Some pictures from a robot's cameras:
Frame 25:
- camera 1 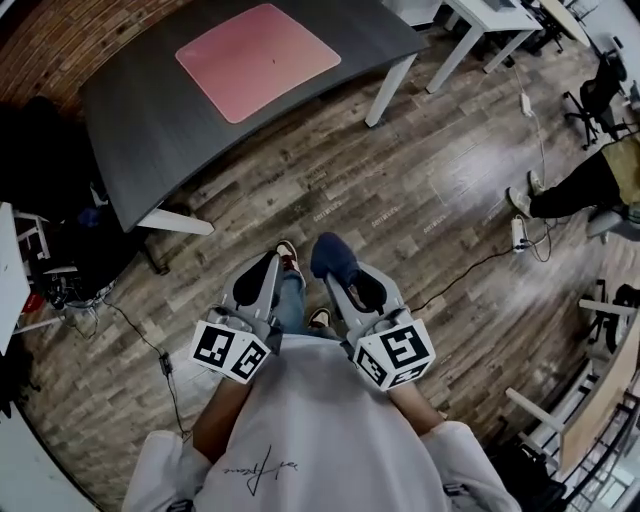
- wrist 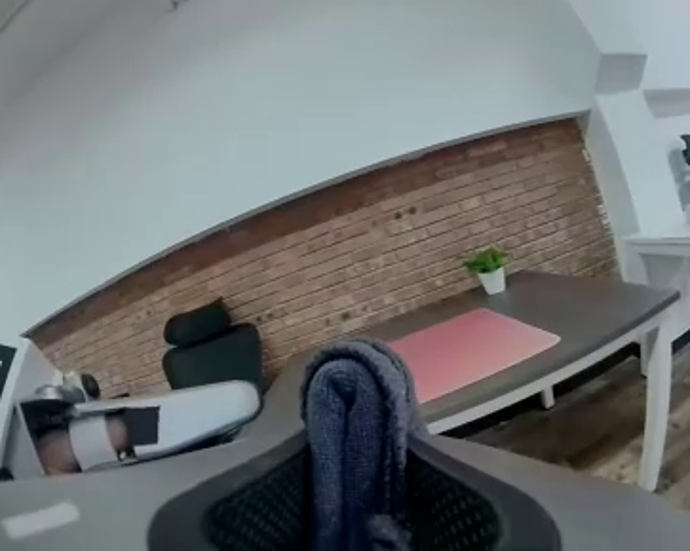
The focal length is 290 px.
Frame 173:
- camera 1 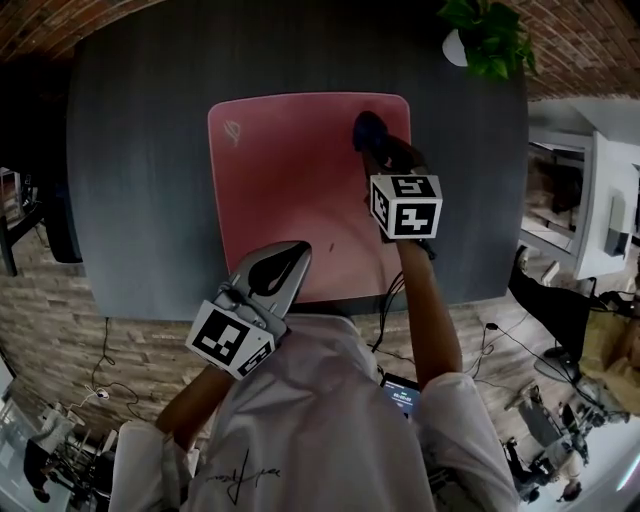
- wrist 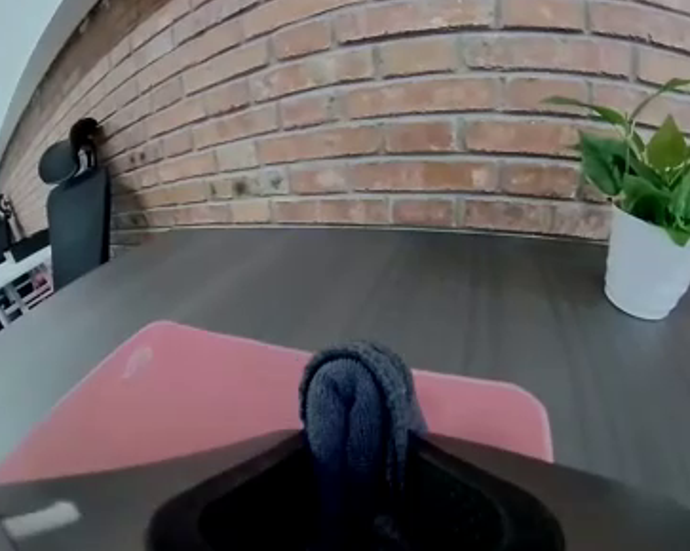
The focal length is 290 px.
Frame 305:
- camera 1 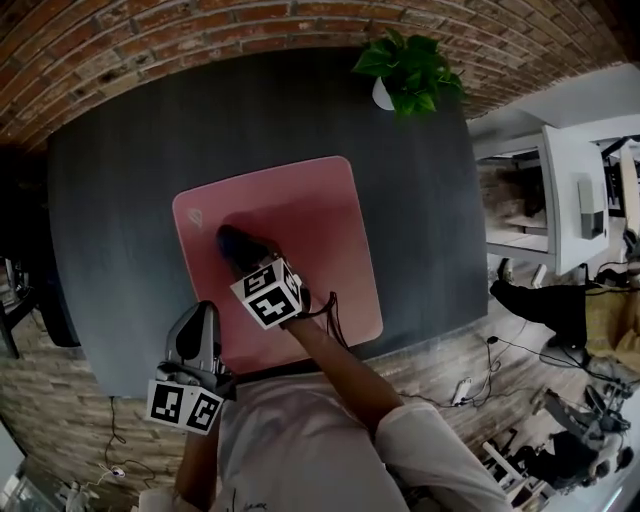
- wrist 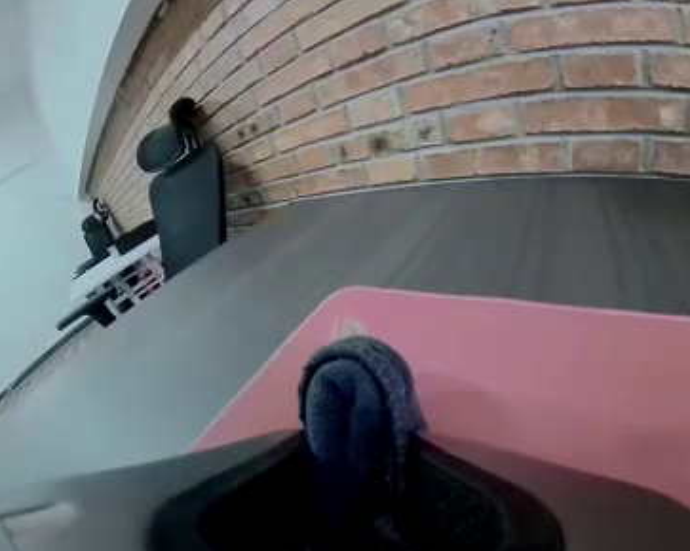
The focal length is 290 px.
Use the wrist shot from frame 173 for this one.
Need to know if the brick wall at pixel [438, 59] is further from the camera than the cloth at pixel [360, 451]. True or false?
true
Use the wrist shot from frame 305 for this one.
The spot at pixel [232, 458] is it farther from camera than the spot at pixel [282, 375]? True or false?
false
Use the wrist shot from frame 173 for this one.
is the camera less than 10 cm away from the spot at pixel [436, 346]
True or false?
false
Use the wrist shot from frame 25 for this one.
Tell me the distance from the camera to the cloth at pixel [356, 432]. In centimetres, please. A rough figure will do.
The cloth at pixel [356, 432] is at a depth of 8 cm.
